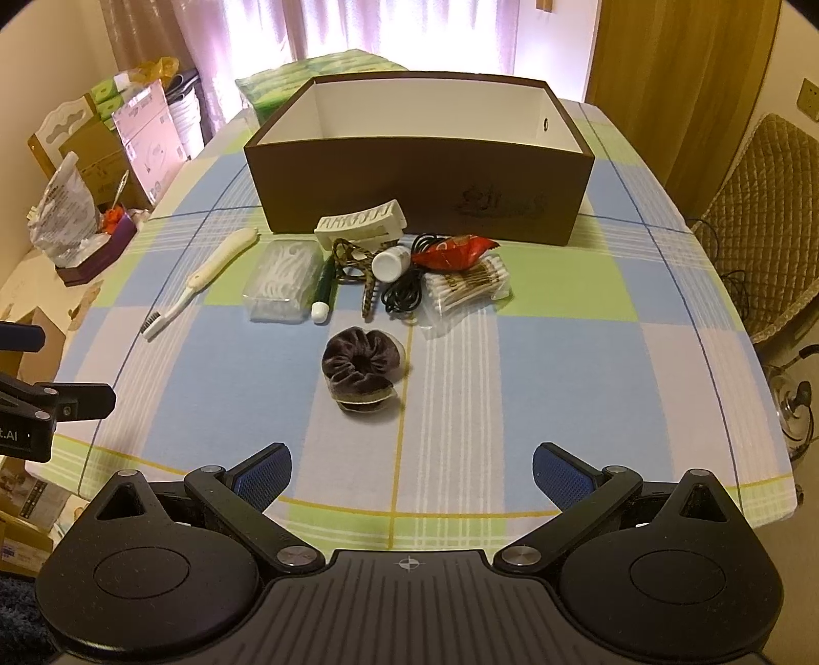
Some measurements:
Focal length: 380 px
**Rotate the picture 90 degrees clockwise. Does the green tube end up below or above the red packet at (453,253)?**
Above.

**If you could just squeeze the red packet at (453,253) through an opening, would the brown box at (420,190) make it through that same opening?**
No.

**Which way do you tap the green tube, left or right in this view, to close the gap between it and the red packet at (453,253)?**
Right.

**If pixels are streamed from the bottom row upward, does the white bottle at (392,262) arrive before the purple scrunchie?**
No.

